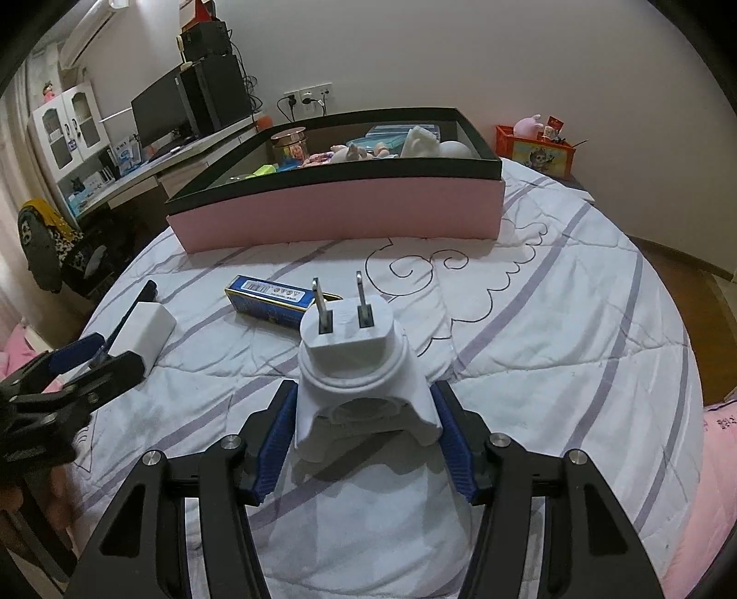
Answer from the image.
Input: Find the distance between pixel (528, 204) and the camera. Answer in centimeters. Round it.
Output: 20 centimeters
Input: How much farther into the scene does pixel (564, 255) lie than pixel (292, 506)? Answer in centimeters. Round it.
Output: 6 centimeters
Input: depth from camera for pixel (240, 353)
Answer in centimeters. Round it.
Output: 15 centimeters
